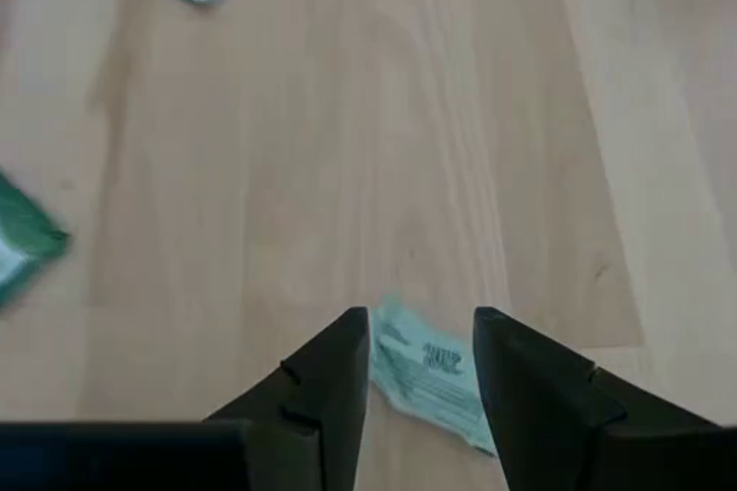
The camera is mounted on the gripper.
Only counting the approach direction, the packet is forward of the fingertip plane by 32 mm.
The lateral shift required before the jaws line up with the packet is 5 mm to the right.
